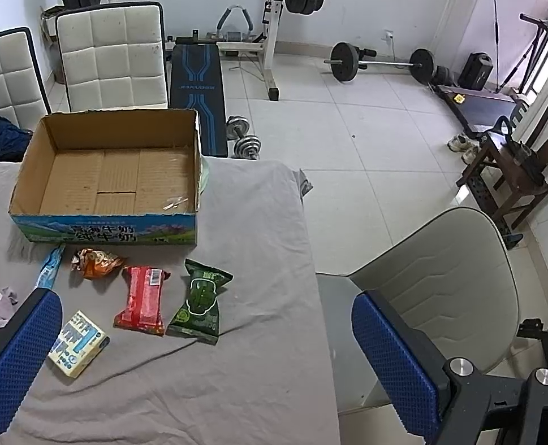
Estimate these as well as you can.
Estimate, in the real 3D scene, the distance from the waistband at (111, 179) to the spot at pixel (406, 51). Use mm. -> No waistband in this image.
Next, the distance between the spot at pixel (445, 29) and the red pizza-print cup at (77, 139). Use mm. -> Can't see any red pizza-print cup.
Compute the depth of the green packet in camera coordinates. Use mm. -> 484 mm.
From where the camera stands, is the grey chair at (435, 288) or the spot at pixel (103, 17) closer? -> The grey chair at (435, 288).
